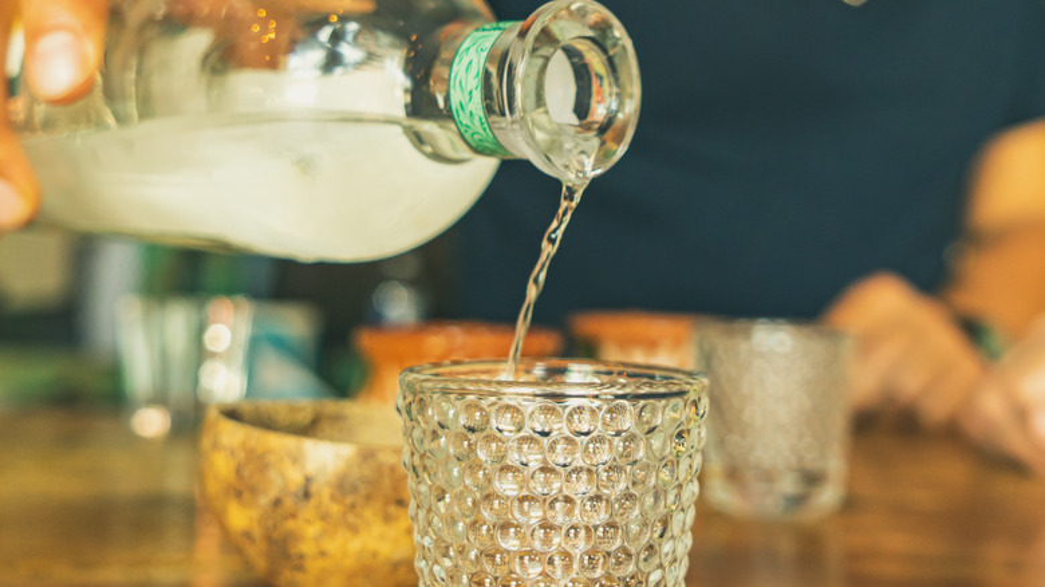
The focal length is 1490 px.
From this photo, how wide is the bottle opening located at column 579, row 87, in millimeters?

Close to 19mm.

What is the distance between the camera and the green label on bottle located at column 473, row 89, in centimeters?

I'd estimate 39.1cm.

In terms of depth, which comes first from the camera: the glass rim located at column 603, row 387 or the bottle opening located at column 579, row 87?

The glass rim is closer to the camera.

